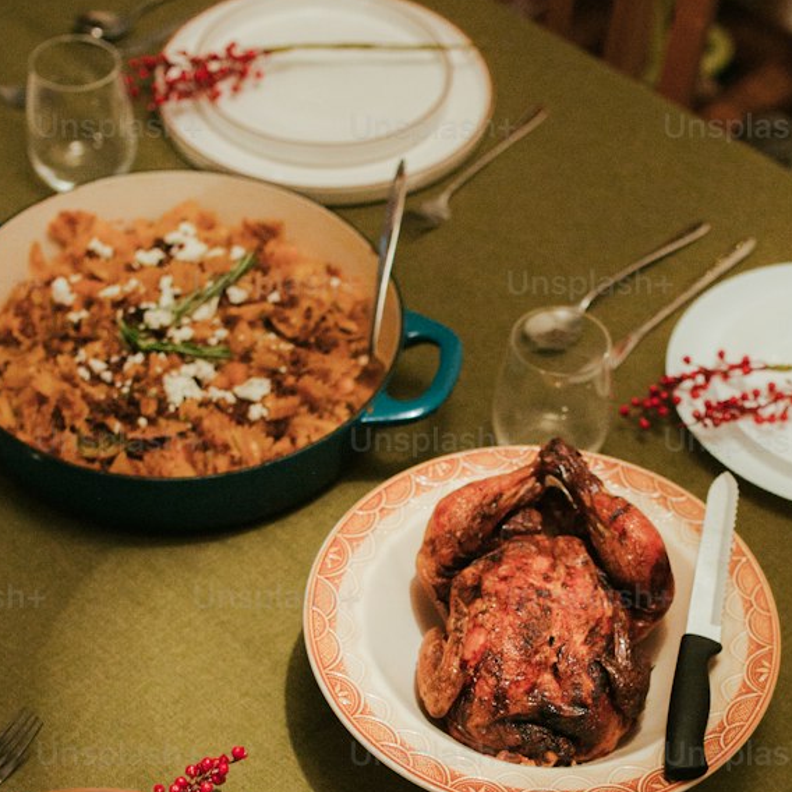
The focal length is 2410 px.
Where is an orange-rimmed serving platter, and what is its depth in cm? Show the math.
Pixel: (400, 612)
Endpoints: (304, 617), (773, 688)
Size in pixels = sqrt((773 - 304)^2 + (688 - 617)^2) = 474 px
Actual size: about 27.2 cm
Distance from the camera = focal length * actual size / size in pixels = 2410 * 27.2 / 474 = 138.3 cm
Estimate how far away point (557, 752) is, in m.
1.340
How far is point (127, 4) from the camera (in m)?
1.824
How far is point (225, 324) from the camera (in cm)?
154.6
